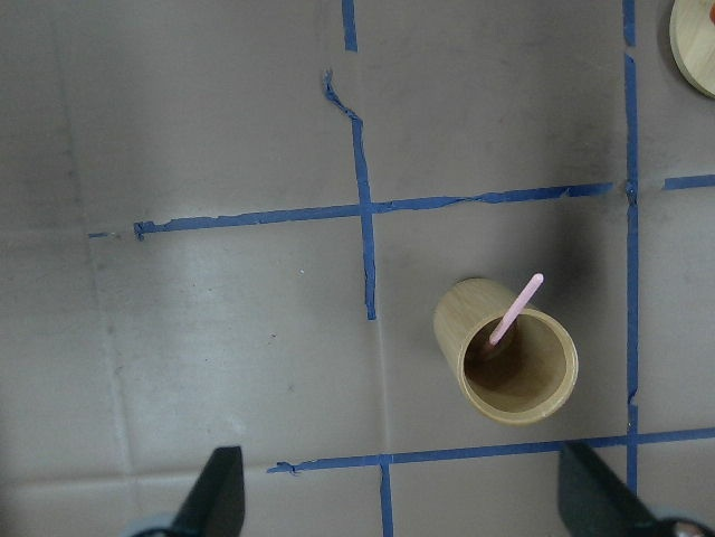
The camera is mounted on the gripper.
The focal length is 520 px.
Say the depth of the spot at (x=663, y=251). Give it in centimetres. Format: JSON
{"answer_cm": 46.5}
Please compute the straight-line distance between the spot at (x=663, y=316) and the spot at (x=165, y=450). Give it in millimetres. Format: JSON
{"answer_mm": 483}
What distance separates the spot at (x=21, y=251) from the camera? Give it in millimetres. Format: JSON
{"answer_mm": 464}
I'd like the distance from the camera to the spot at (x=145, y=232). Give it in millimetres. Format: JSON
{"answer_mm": 462}
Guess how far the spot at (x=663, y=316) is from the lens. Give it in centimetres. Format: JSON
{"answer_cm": 47.4}
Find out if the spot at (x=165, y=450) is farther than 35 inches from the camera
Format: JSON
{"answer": false}
